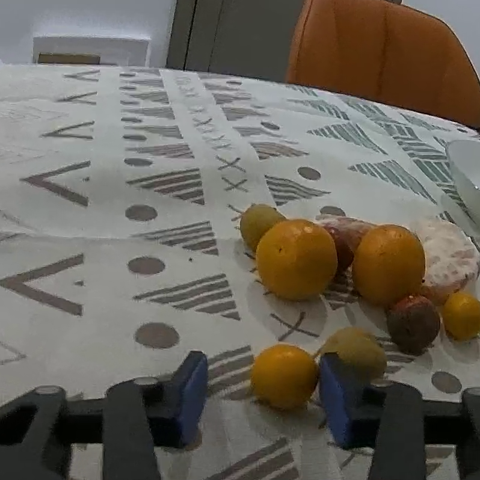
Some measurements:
how wide would u say the dark red fruit located at x=413, y=323 is A grasp on the dark red fruit located at x=413, y=323 requires a jaw opening of about 2.7 centimetres.
Could you figure out which of the green fruit located at x=356, y=347 and the orange chair is farther away? Between the green fruit located at x=356, y=347 and the orange chair, the more distant from the lens is the orange chair.
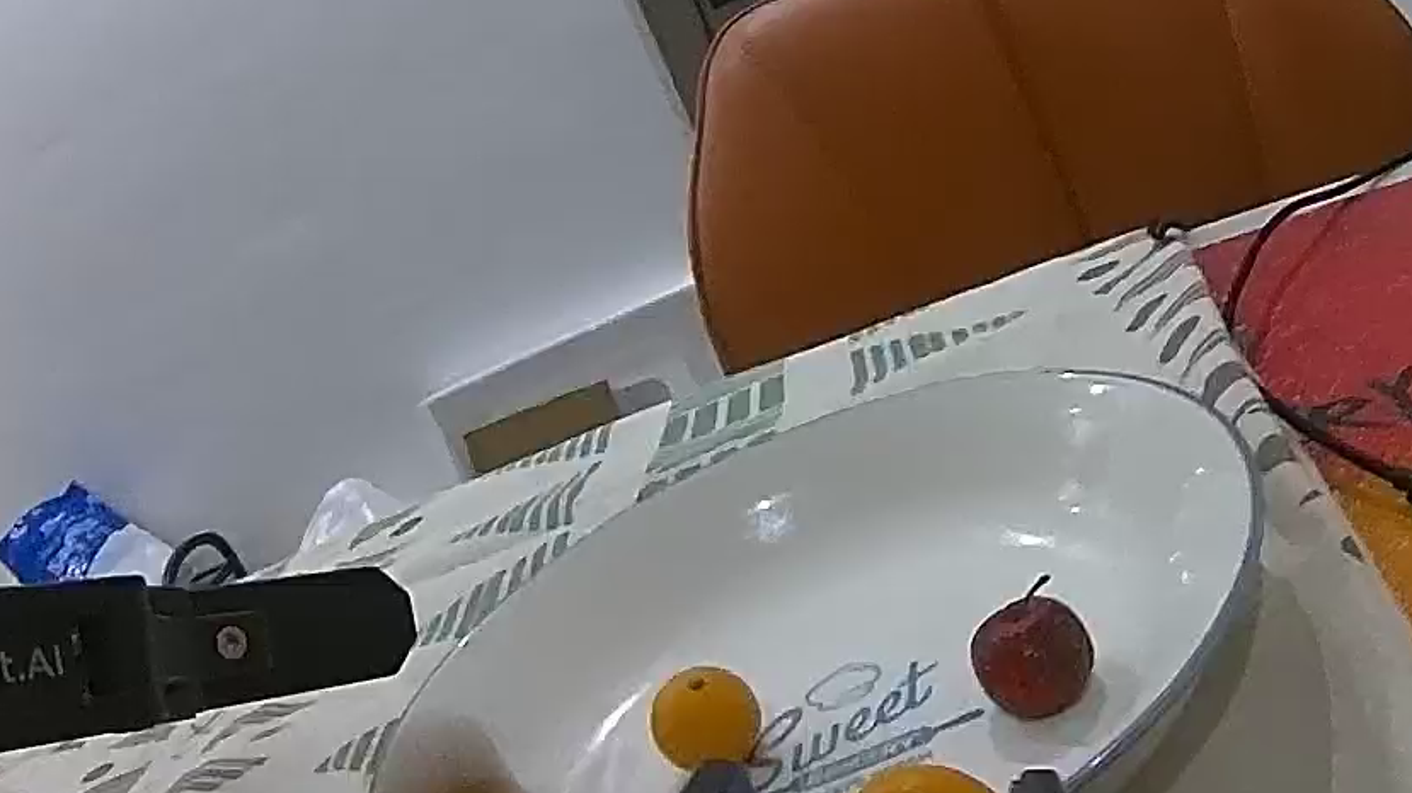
how wide would u say the red fruit is A grasp on the red fruit requires a jaw opening of about 2.5 centimetres.
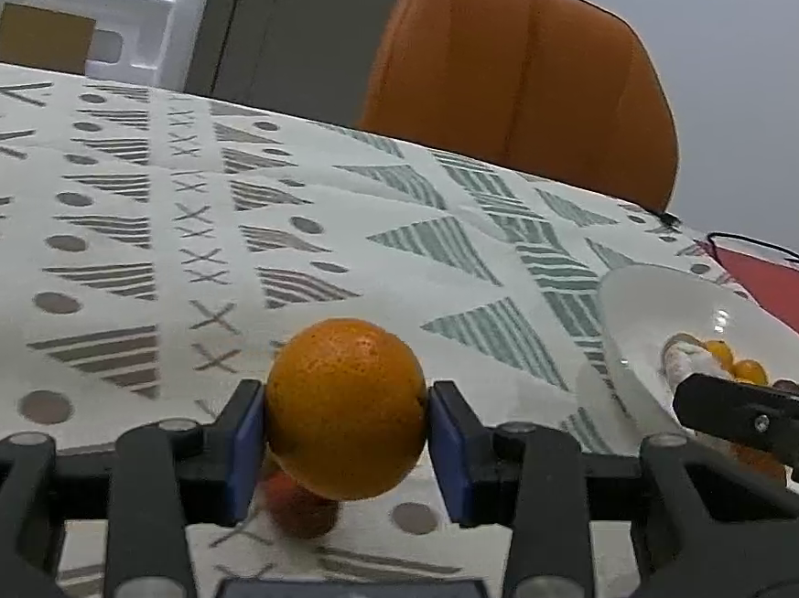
how wide would u say the round orange is A grasp on the round orange requires a jaw opening of about 3.3 centimetres.
